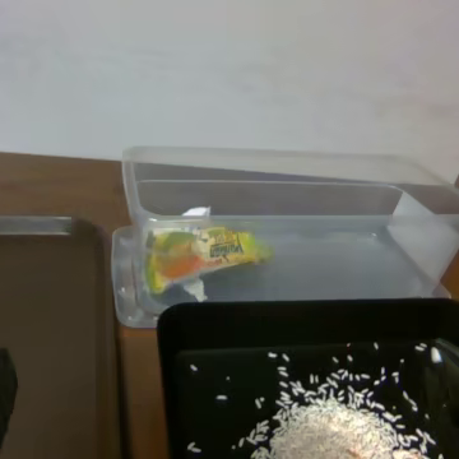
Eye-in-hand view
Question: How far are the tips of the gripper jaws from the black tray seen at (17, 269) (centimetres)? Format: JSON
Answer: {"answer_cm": 32.0}

